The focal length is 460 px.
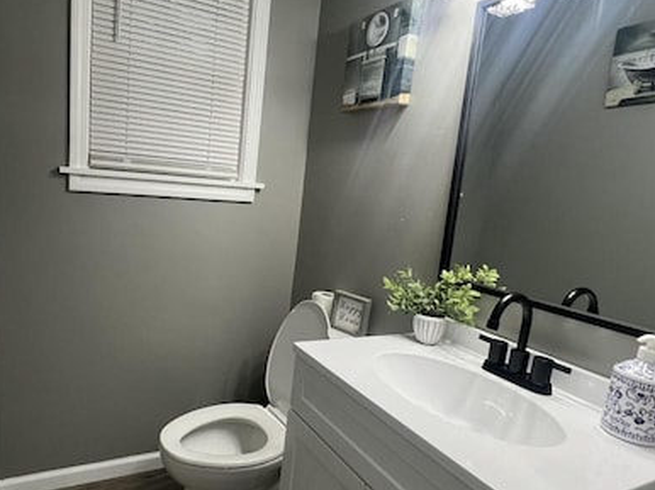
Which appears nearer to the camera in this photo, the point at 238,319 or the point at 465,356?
the point at 465,356

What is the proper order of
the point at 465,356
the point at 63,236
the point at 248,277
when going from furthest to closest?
the point at 248,277 > the point at 63,236 > the point at 465,356

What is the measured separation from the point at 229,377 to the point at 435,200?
121 cm

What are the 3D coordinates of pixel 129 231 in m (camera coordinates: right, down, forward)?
(-0.79, -0.05, 1.74)

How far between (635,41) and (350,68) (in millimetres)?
920

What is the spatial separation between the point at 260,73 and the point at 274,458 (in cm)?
148

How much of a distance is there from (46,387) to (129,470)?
549 millimetres

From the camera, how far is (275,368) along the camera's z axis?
73.6 inches

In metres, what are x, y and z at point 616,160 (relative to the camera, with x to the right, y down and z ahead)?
(0.62, -0.18, 1.16)

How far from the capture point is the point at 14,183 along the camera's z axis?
4.87 feet

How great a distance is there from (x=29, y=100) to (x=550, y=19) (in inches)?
62.3

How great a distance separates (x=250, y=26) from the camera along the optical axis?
1.89 m

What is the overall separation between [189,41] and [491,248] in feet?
4.36

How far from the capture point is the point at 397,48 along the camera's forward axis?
1590 millimetres

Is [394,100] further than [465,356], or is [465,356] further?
[394,100]

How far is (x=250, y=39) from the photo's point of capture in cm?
190

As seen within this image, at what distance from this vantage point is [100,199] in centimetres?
167

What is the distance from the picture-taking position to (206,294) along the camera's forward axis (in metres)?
1.96

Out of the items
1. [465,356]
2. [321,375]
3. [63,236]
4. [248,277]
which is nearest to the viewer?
[321,375]

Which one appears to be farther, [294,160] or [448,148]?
[294,160]

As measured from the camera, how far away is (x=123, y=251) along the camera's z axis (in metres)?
1.74

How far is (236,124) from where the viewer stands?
193cm

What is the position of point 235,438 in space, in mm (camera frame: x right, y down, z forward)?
(-362, 740, 1713)
